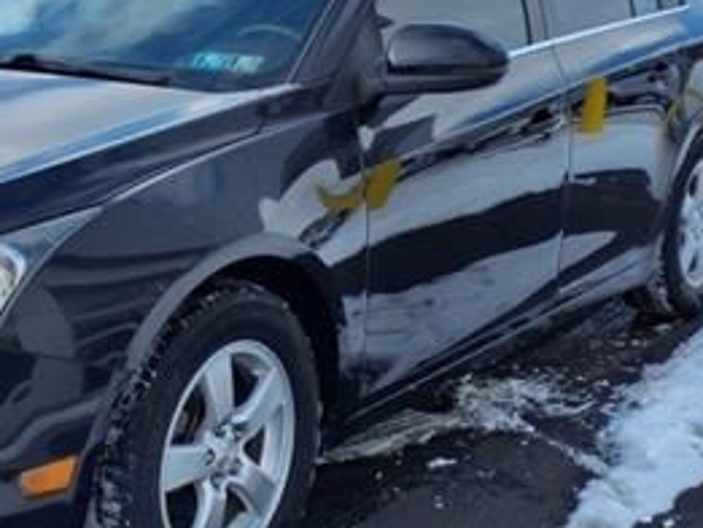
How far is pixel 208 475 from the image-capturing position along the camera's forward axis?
2.94 metres

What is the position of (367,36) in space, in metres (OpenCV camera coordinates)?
(0.04, -0.59, 3.41)

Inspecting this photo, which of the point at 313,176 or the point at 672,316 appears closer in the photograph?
the point at 313,176

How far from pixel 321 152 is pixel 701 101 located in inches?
102

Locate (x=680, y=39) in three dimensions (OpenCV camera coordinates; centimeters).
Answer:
(124, -86, 518)

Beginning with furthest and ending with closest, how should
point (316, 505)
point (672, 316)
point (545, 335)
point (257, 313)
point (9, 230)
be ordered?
1. point (672, 316)
2. point (545, 335)
3. point (316, 505)
4. point (257, 313)
5. point (9, 230)

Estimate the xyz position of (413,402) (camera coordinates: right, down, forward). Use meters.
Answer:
(0.17, 0.40, 3.88)

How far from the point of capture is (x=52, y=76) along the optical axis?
10.9 ft

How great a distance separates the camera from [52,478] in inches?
98.6

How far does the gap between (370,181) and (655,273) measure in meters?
2.15

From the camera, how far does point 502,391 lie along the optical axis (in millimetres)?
4565

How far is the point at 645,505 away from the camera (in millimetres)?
3782

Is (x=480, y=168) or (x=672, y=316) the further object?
(x=672, y=316)

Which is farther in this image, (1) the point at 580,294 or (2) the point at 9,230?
(1) the point at 580,294

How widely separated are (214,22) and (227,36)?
95mm

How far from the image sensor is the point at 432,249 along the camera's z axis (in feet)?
11.8

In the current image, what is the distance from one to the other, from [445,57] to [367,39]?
229 millimetres

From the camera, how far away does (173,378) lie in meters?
2.73

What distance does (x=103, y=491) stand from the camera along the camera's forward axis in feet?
8.70

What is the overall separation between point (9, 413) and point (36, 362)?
0.11m

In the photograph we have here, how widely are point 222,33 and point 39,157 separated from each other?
90cm

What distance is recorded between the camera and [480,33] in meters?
3.63

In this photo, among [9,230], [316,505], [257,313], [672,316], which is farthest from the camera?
[672,316]
